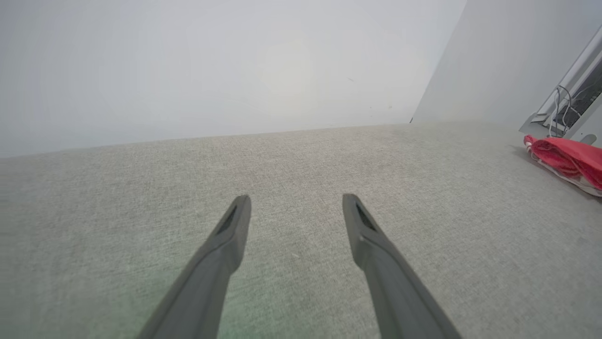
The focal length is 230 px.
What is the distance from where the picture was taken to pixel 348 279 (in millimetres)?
139

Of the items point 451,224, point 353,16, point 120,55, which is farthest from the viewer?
point 353,16

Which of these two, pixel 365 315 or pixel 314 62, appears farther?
pixel 314 62

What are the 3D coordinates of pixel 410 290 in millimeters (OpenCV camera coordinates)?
(32, 36, 61)

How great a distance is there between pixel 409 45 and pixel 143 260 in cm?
59.7

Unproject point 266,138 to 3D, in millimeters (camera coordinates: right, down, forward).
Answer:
(-33, -27, 260)

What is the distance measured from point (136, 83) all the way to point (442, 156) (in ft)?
1.419

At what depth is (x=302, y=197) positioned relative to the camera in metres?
0.188

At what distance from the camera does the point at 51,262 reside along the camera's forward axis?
5.06 inches

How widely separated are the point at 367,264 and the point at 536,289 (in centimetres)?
18.0

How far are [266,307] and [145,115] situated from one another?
0.360 metres

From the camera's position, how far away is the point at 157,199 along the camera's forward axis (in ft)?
0.567

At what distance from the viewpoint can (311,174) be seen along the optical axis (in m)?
0.212

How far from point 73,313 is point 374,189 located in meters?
0.218

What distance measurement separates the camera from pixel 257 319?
118mm

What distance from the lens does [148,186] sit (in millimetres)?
182

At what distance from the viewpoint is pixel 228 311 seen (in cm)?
11.9

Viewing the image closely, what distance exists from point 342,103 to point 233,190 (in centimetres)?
39.4

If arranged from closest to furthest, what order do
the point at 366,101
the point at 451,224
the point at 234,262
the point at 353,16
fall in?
the point at 234,262 → the point at 451,224 → the point at 353,16 → the point at 366,101

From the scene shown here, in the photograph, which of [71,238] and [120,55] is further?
[120,55]

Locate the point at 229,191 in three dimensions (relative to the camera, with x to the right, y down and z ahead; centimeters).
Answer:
(-5.4, 2.4, 18.6)

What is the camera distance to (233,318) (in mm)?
117
